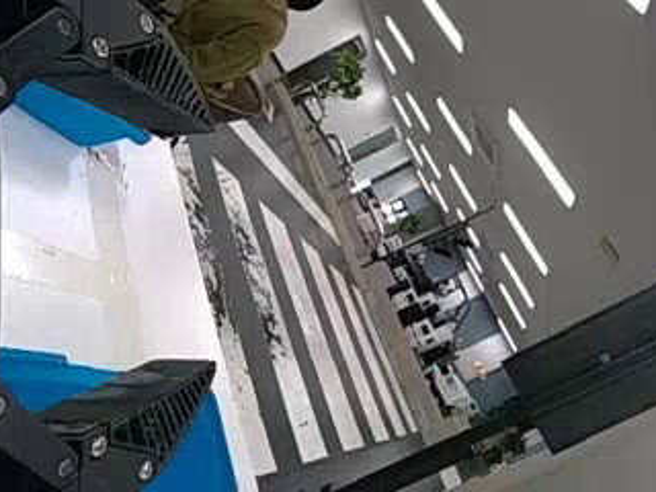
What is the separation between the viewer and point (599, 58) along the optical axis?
2862 millimetres

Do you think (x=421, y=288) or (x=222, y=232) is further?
(x=421, y=288)

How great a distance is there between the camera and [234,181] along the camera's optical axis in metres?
3.778

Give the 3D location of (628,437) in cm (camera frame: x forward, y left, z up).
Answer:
(185.4, -134.1, -85.9)

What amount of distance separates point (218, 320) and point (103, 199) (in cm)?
187.5

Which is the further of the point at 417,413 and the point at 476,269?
the point at 476,269

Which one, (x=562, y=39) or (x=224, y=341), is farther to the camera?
(x=562, y=39)

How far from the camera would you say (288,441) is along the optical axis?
8.008 ft

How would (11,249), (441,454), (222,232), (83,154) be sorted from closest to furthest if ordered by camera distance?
(11,249)
(83,154)
(441,454)
(222,232)

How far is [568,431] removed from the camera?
142.1 centimetres

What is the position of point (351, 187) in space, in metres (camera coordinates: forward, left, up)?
(6.810, -0.377, 0.894)

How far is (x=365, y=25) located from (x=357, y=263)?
355.7 centimetres

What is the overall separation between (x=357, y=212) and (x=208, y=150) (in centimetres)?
364.1

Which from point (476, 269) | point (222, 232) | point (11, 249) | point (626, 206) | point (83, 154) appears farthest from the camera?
point (476, 269)

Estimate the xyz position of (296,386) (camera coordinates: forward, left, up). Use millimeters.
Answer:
(2915, 197, -909)

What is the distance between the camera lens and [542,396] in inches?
54.49

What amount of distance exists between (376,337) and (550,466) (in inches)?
178.57

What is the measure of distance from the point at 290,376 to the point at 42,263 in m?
2.601

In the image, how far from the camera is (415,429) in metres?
5.949

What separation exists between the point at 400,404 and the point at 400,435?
83.1cm

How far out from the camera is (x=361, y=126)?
668.0cm

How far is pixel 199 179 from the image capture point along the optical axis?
10.108 feet

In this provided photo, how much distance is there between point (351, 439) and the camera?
3.408m
